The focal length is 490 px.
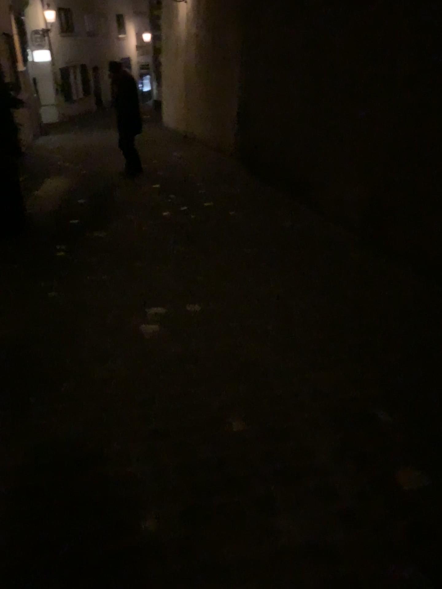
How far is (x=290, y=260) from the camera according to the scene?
3742 mm

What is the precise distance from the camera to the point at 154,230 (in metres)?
4.52

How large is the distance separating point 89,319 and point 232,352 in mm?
929

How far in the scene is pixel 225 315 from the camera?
2.94 m

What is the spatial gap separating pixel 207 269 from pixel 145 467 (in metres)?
2.04

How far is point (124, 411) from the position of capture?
209 cm

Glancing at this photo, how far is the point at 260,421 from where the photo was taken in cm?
204

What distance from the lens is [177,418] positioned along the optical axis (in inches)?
80.7

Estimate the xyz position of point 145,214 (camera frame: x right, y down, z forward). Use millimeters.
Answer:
(-758, -749, 4945)

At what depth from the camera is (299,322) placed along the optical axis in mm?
2816

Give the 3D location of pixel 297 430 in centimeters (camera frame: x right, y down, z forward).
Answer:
(31, 57, 198)

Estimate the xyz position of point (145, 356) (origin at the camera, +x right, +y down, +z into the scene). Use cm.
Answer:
(-39, 35, 252)

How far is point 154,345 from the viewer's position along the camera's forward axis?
263 cm

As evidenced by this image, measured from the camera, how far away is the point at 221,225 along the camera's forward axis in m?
4.68
